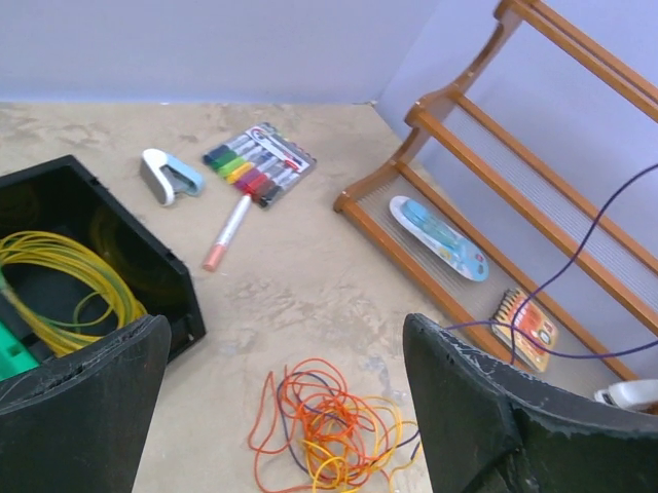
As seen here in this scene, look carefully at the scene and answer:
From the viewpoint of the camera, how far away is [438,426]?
0.110 m

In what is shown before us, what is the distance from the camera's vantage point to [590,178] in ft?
2.145

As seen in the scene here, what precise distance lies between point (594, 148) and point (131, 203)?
621mm

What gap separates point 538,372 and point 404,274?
0.197 meters

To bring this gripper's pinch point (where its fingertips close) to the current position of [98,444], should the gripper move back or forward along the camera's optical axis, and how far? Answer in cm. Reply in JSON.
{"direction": "back", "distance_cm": 5.3}

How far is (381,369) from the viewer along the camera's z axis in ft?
1.531

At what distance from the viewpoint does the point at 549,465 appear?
0.205ft

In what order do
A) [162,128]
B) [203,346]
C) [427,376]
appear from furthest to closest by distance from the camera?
[162,128]
[203,346]
[427,376]

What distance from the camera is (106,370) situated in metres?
0.098

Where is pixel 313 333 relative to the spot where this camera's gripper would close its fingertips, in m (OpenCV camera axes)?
(-0.002, 0.063, 0.306)

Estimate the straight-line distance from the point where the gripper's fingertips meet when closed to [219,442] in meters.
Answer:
0.248

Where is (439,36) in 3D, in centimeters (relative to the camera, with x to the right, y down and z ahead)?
(18.7, -35.8, 76.2)

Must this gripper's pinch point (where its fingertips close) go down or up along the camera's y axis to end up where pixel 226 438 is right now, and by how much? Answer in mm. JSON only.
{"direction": "down", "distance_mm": 128}

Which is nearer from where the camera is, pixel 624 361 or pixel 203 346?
pixel 203 346

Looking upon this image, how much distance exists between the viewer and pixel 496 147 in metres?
0.595

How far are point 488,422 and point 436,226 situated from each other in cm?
55.6

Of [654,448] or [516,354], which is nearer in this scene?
[654,448]

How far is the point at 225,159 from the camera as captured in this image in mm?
537

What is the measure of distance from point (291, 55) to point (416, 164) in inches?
10.92

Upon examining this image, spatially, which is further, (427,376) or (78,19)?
(78,19)

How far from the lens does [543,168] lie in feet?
1.910

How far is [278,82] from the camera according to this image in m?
0.674

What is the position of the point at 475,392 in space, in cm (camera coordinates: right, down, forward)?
(2.9, 2.9, 8.8)

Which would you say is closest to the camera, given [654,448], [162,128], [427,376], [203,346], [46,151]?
[654,448]

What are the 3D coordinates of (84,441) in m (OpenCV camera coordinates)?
(-0.051, 0.041, 0.088)

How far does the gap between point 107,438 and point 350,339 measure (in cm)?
38.4

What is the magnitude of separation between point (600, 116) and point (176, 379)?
0.642 m
